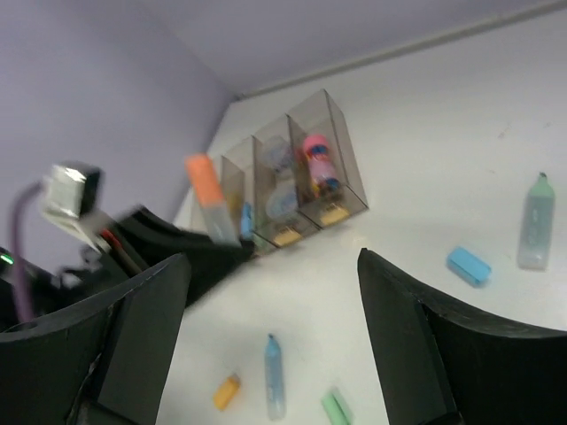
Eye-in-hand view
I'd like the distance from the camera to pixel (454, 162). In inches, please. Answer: 17.2 in, roughly.
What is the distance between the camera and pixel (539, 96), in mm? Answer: 409 mm from the camera.
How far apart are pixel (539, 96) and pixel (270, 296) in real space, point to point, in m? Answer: Roughly 0.431 m.
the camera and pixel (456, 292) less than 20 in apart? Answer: yes
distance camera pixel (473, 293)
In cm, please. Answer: It's about 35.5 cm away.
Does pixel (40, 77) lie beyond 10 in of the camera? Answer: yes
